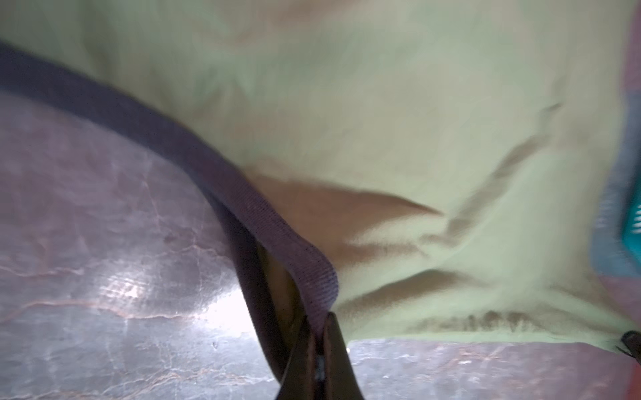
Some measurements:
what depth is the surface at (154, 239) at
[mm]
119

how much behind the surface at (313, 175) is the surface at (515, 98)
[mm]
63

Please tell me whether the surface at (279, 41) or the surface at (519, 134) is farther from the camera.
surface at (519, 134)

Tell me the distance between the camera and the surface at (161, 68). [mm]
114

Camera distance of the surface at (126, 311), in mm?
117

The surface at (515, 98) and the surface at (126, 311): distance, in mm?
330

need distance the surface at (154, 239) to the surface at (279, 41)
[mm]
122

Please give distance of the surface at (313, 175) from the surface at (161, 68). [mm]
96

